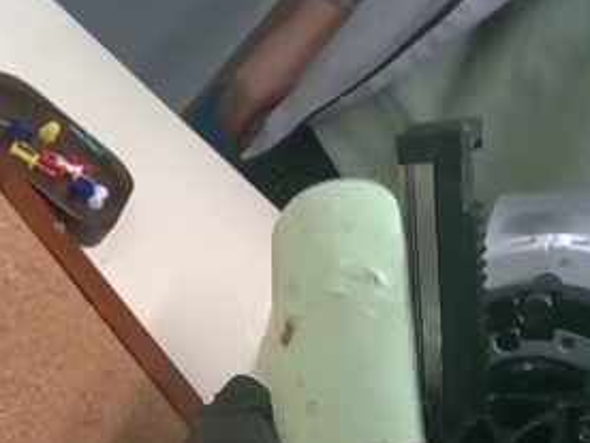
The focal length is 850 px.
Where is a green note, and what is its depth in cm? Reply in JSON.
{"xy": [343, 337], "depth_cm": 8.0}
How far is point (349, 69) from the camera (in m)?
0.707
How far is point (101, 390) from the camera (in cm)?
29.4
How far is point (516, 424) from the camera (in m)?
0.130
